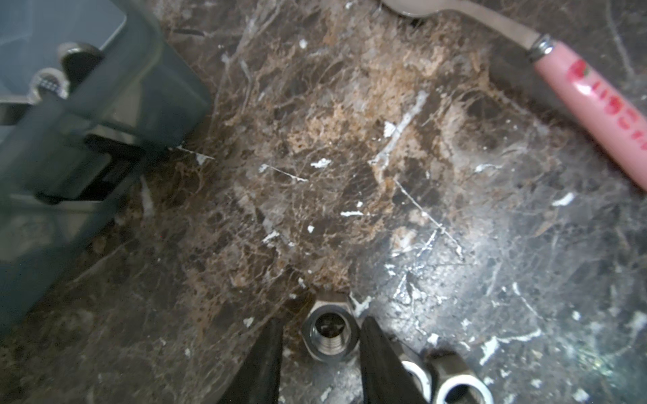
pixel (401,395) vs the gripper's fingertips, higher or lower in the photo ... Lower.
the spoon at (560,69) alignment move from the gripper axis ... Right by 9.7 centimetres, then up by 9.1 centimetres.
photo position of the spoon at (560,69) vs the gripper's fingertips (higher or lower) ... Higher.
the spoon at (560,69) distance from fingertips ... 14.0 centimetres.
